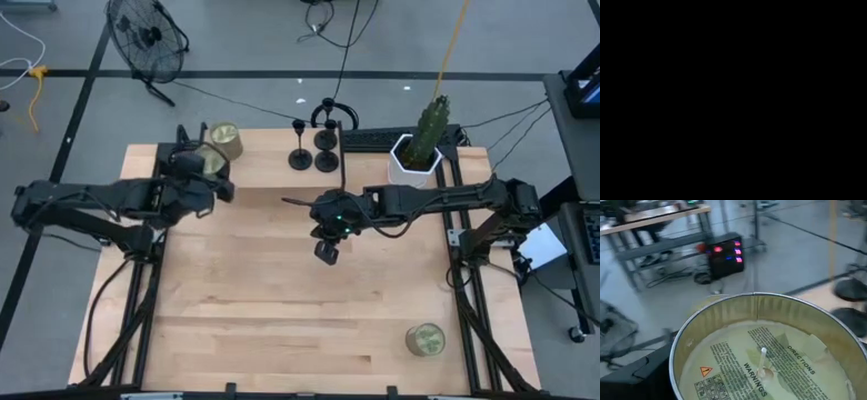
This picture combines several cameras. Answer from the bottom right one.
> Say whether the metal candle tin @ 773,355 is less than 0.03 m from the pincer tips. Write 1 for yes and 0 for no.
1
